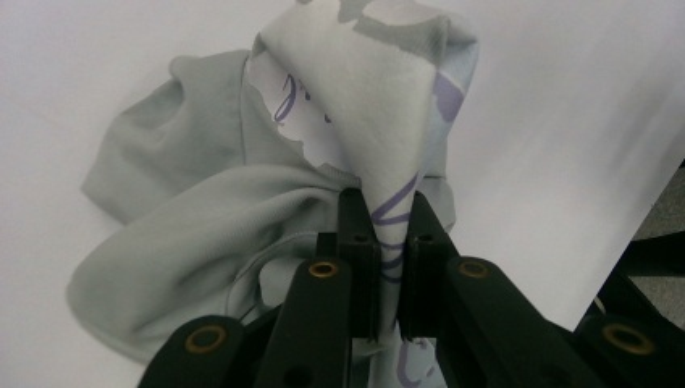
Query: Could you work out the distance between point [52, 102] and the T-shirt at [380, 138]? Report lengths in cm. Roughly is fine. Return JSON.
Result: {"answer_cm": 24}
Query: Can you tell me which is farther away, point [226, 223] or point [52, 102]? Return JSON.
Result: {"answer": "point [52, 102]"}
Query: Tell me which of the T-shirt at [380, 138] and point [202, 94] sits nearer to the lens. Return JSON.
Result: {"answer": "T-shirt at [380, 138]"}
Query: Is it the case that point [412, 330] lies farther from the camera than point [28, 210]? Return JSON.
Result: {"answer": false}
